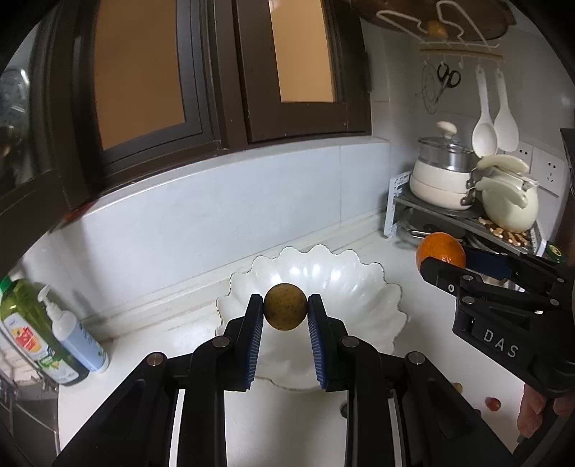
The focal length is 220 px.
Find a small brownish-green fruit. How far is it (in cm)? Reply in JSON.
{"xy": [286, 311], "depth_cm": 11.3}
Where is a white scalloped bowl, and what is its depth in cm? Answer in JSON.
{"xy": [363, 287], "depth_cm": 36.7}
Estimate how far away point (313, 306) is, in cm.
10.6
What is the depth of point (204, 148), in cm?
40.7
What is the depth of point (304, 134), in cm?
44.5
